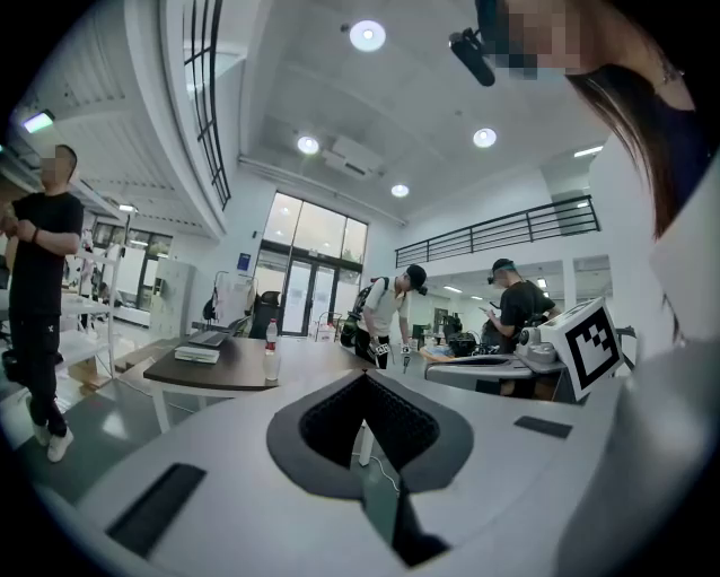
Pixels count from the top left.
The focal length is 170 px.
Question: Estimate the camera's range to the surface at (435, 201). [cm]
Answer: 532

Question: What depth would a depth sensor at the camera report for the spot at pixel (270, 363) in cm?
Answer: 69

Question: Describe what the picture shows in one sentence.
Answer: A fisheye view of a bright, high-ceilinged workspace shows several people around tables, with a grey device in the foreground and a black-and-white square marker on the right.

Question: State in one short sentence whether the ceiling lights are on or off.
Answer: The ceiling lights are on.

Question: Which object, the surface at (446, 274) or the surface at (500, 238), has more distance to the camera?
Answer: surface at (446, 274)

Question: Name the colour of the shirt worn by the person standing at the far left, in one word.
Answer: Black

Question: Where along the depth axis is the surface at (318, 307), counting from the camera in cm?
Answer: 528

